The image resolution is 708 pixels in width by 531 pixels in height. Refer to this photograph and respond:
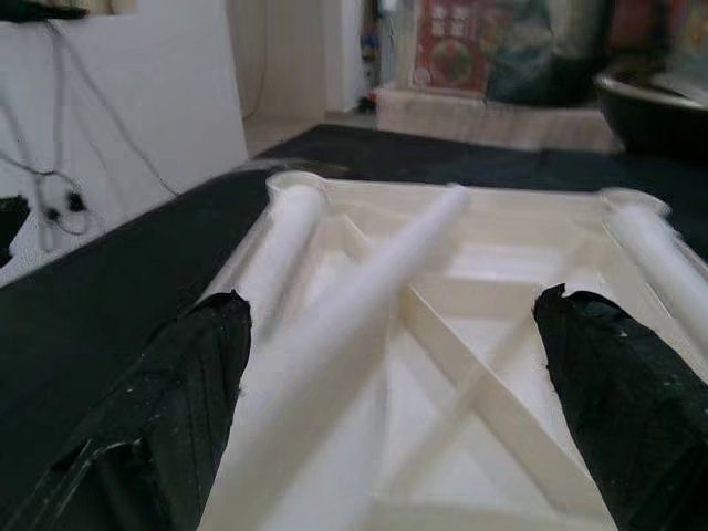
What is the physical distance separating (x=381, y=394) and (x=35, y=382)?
205 mm

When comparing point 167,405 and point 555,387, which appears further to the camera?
point 555,387

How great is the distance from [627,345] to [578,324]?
12 millimetres

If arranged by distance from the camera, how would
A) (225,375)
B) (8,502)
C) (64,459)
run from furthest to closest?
(8,502)
(225,375)
(64,459)

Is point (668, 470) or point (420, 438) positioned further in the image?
point (420, 438)

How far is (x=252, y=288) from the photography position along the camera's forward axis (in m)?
0.270

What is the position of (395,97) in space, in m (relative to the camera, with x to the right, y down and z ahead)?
(0.084, -0.344, 0.945)

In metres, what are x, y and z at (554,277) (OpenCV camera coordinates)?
(0.147, 0.012, 0.330)

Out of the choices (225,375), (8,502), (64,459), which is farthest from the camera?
(8,502)

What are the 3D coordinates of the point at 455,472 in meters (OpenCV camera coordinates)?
(0.043, 0.092, 0.193)

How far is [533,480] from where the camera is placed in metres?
0.189

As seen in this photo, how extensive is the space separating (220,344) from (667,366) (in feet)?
0.249

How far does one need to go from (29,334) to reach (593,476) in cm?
34.2

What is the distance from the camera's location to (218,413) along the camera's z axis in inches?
3.27

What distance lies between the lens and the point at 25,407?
0.248m

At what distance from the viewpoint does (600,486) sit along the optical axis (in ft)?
0.259

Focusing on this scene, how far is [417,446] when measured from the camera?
0.202 m

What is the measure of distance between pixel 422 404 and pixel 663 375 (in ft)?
0.541

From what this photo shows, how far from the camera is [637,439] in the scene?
68 millimetres

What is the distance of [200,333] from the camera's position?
79 mm

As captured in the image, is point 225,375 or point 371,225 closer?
point 225,375

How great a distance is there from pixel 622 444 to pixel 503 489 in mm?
135

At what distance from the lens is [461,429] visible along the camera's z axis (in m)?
0.209
